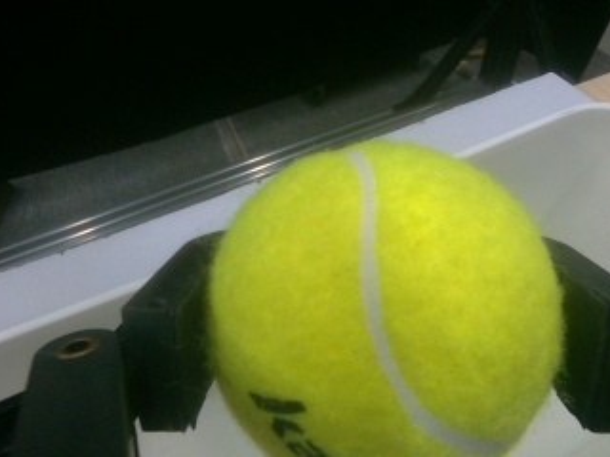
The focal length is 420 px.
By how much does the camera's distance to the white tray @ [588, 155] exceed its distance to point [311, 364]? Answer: The depth offset of the white tray @ [588, 155] relative to point [311, 364] is 98 mm.
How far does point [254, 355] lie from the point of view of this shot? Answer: Point [254, 355] is at a depth of 64 mm.
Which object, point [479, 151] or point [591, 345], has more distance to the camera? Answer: Comparing point [591, 345] and point [479, 151], the more distant object is point [479, 151].
